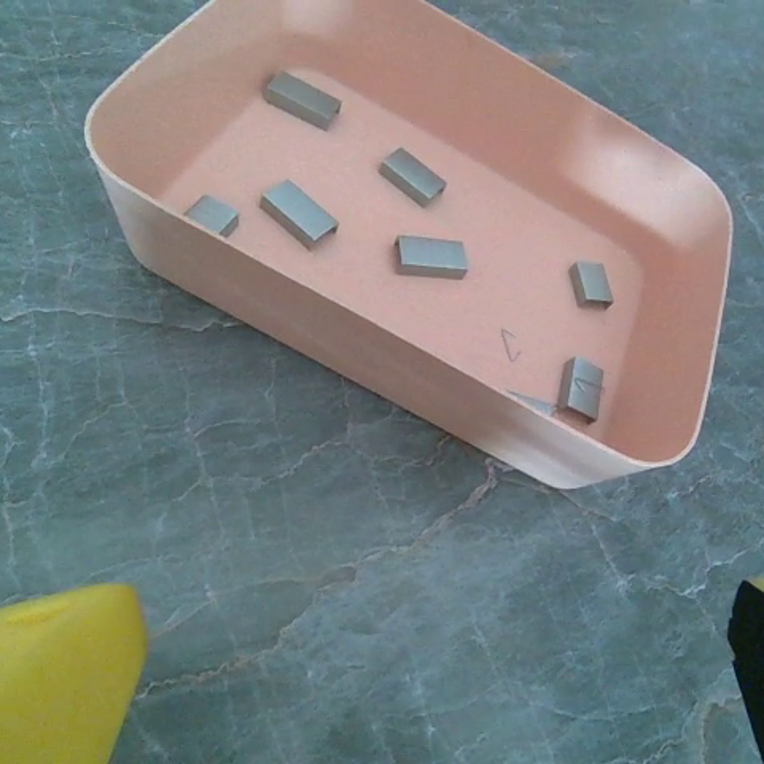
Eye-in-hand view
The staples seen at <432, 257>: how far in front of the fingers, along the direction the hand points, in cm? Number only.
14.5
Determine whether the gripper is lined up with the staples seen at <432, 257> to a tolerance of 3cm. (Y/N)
Y
